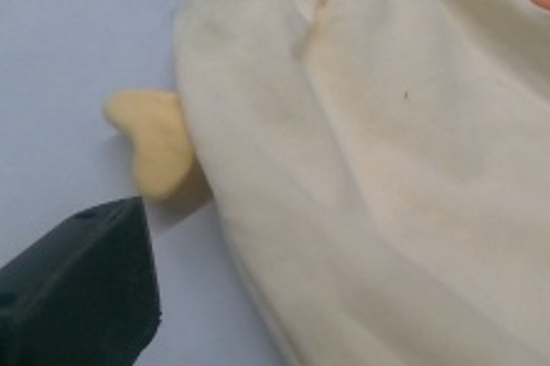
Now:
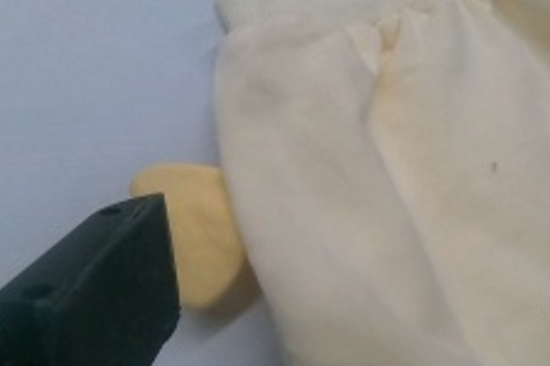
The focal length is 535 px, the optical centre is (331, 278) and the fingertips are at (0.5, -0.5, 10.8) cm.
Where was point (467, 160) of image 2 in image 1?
[384, 90]
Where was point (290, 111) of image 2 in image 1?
[236, 46]
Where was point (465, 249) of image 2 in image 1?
[380, 160]
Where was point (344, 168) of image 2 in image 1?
[280, 93]
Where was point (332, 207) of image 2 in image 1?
[269, 123]
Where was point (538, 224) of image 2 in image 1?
[442, 141]
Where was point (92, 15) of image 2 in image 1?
out of view
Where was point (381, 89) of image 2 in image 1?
[316, 36]
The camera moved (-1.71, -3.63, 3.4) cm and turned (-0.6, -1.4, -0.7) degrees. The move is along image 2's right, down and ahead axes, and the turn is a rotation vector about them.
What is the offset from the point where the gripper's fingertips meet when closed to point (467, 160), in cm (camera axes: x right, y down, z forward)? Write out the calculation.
In image 1: (384, 90)
Lens distortion: small
Corrected for the turn = (384, 90) rotated by (0.6, 1.4, 0.7) degrees = (400, 84)
Disparity in y = 84 − 160 = -76 px
Pixels from centre = 84 − 278 = -194 px
Depth = (focal length × move down − pixels from centre × move ahead) ÷ disparity = (535 × (-3.63) − (-194) × 3.4) ÷ (-76) = (-1942.05 − (-659.6)) ÷ (-76) = -1282.45 ÷ (-76) = 16.9 cm
Right of the camera = (x − centre x) × depth ÷ focal length = (467 − 331) × 16.9 ÷ 535 = 4.3 cm
Down from the camera = (y − centre y) × depth ÷ focal length = (160 − 278) × 16.9 ÷ 535 = -3.7 cm
From the fingertips = (right, down, depth) − fingertips = (4.3, -3.7, 16.9) − (0.5, -0.5, 10.8) = (3.8, -3.2, 6.1) cm
Would closing now pinch that exact spot? no
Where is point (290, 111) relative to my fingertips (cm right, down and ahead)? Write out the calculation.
In image 1: (236, 46)
Lens distortion: small
Corrected for the turn = (236, 46) rotated by (0.6, 1.4, 0.7) degrees = (252, 39)
Disparity in y = 39 − 111 = -72 px
Pixels from centre = 39 − 278 = -239 px
Depth = (focal length × move down − pixels from centre × move ahead) ÷ disparity = (535 × (-3.63) − (-239) × 3.4) ÷ (-72) = (-1942.05 − (-812.6)) ÷ (-72) = -1129.45 ÷ (-72) = 15.7 cm
Right of the camera = (x − centre x) × depth ÷ focal length = (290 − 331) × 15.7 ÷ 535 = -1.2 cm
Down from the camera = (y − centre y) × depth ÷ focal length = (111 − 278) × 15.7 ÷ 535 = -4.9 cm
From the fingertips = (right, down, depth) − fingertips = (-1.2, -4.9, 15.7) − (0.5, -0.5, 10.8) = (-1.7, -4.4, 4.9) cm
Would closing now pinch that exact spot? no
